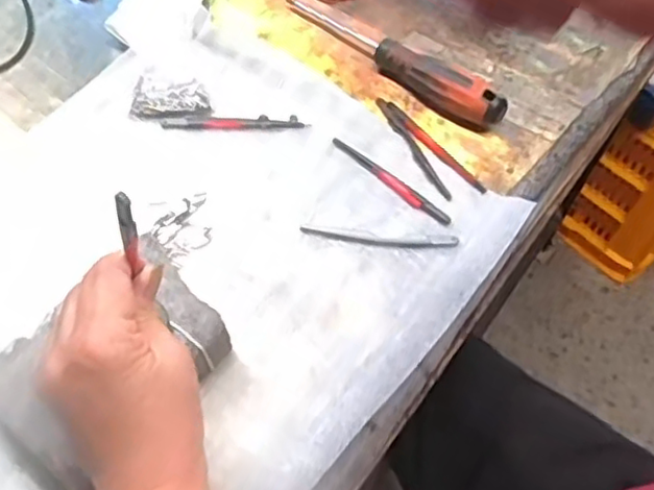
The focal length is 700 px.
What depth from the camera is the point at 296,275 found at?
1.486 ft

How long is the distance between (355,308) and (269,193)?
0.106m

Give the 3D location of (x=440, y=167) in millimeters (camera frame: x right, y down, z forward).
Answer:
(80, -55, 501)

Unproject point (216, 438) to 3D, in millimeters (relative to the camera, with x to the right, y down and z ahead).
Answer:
(-61, 107, 384)

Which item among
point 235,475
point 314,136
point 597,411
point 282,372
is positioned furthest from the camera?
point 597,411

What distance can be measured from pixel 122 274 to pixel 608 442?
357 mm

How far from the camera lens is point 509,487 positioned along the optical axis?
468 millimetres

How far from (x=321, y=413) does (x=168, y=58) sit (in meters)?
0.301

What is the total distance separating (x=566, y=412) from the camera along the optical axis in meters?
0.505

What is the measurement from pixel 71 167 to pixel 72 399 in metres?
0.251

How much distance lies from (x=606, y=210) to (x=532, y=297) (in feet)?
0.537

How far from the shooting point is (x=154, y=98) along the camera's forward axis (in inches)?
20.24

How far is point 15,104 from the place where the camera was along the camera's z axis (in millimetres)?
513

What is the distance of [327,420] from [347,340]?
0.174 ft

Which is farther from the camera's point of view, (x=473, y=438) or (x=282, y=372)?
(x=473, y=438)

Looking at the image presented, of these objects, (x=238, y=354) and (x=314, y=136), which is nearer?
(x=238, y=354)

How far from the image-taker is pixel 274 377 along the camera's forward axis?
16.15 inches

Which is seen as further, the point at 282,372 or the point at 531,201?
the point at 531,201

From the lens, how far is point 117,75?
0.530 metres

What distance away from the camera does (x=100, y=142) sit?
0.498m

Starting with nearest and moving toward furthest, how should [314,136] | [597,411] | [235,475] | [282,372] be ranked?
[235,475]
[282,372]
[314,136]
[597,411]

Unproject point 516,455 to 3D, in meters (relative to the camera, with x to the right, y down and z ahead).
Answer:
(0.126, 0.140, 0.473)

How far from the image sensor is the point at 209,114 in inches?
20.34
